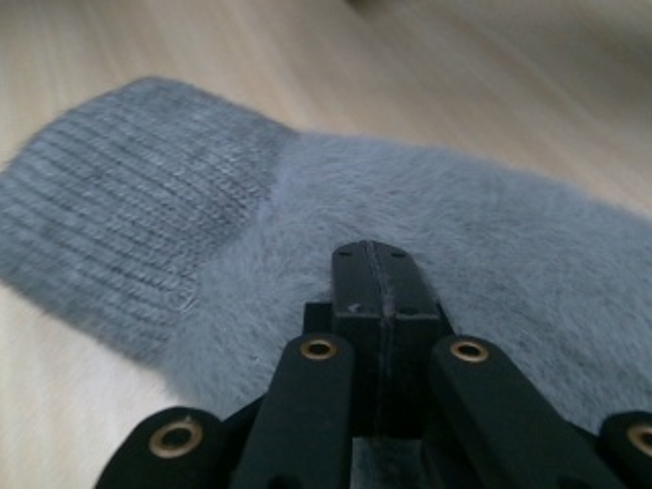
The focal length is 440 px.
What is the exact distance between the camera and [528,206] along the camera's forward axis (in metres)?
0.117

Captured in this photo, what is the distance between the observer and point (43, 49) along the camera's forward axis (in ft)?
0.670

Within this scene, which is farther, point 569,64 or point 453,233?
point 569,64

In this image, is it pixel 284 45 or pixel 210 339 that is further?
pixel 284 45

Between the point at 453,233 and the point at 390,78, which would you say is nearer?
the point at 453,233

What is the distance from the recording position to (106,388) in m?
0.124

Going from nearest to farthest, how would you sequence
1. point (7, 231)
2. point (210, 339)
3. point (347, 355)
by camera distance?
point (347, 355)
point (210, 339)
point (7, 231)

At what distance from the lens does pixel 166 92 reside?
157mm

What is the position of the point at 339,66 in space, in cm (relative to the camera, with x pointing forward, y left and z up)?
(17.6, -0.5, 7.1)

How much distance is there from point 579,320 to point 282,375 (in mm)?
68

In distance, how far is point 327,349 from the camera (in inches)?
2.78

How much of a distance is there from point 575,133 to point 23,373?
0.624 ft

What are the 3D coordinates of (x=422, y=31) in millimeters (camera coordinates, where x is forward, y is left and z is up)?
(180, -39, 87)

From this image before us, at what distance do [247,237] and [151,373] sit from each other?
1.64 inches

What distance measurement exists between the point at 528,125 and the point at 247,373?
0.411 ft

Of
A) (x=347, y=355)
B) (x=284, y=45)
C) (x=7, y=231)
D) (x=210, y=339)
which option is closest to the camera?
(x=347, y=355)

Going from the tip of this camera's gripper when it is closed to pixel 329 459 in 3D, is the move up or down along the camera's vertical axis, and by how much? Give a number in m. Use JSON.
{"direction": "down", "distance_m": 0.017}

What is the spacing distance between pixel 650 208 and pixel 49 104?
0.226m

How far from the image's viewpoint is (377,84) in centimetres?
16.9

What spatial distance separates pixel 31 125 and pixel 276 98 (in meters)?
0.103

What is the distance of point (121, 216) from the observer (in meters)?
0.118

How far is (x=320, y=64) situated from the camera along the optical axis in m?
0.178

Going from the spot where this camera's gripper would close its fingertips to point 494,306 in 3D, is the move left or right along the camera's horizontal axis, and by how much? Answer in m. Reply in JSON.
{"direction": "right", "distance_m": 0.029}

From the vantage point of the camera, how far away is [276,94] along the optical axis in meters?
0.172

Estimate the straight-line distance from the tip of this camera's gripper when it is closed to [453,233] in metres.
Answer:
0.026

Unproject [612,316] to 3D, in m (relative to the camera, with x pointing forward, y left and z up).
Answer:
(0.094, -0.061, -0.015)

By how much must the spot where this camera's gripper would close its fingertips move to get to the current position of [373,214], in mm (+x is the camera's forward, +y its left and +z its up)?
(9, -5, 15)
